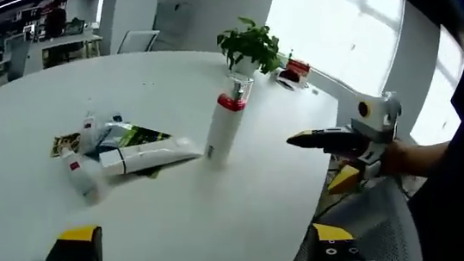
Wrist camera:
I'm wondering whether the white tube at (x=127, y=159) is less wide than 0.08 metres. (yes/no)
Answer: yes
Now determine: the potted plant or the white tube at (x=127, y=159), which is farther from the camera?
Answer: the potted plant
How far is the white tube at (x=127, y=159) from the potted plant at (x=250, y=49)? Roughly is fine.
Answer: 0.86 metres
